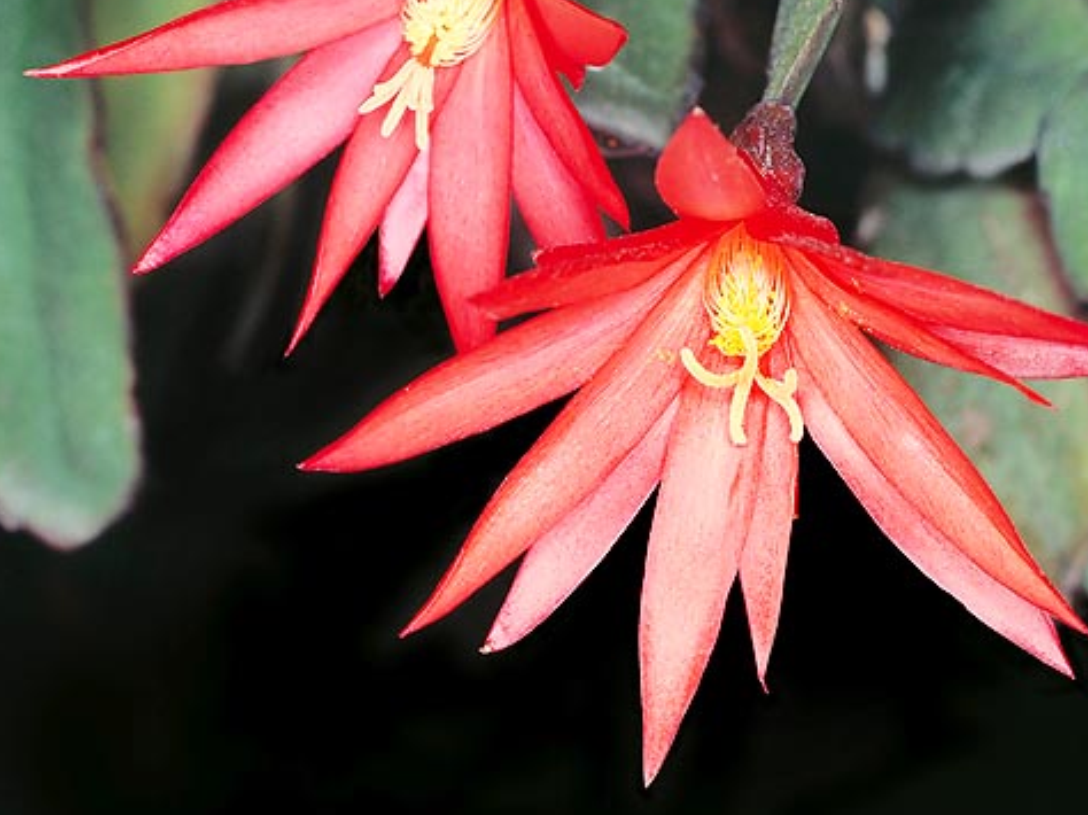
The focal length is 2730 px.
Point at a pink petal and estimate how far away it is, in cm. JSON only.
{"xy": [692, 559], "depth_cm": 18.7}
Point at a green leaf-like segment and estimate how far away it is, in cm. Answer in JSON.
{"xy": [28, 267], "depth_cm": 22.7}
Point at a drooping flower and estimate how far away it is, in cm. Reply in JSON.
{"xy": [726, 418], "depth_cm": 19.0}
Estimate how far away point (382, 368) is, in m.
0.23
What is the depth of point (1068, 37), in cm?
21.9
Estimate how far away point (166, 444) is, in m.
0.24
